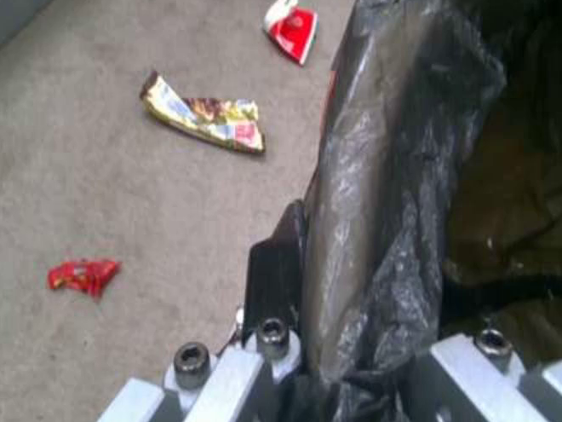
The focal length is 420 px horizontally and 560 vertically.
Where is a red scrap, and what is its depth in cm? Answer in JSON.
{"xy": [83, 276], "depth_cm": 47.2}
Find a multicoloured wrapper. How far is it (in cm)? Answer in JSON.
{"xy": [206, 116], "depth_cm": 65.2}
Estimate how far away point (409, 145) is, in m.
0.117
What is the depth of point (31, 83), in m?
0.629
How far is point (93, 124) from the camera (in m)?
0.610
